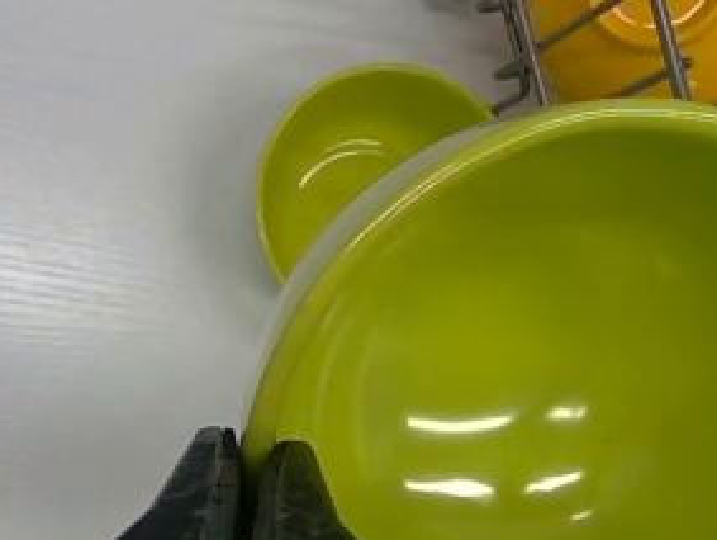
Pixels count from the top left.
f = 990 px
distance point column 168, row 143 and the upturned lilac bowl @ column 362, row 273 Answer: No upturned lilac bowl in view, so I can't say.
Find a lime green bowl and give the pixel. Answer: column 601, row 376
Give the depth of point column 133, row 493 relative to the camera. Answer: Approximately 41 cm.
